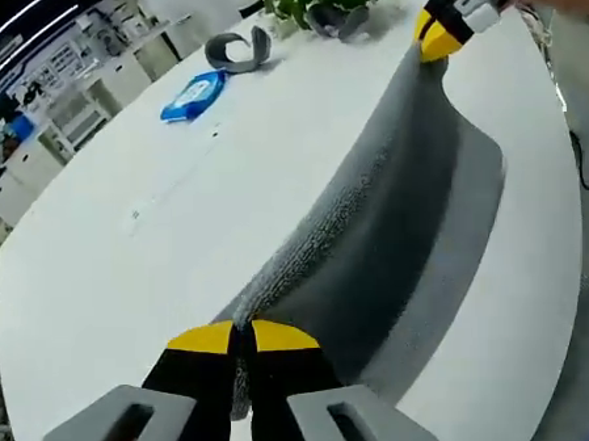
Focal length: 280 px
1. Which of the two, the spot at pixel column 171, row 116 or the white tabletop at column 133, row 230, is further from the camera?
the spot at pixel column 171, row 116
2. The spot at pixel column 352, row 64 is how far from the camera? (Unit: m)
0.486 m
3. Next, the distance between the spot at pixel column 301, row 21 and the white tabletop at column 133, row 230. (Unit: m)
0.645 m
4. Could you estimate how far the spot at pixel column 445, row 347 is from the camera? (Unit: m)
0.193 m
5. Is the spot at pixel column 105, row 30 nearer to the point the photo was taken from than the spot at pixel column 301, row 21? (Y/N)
N
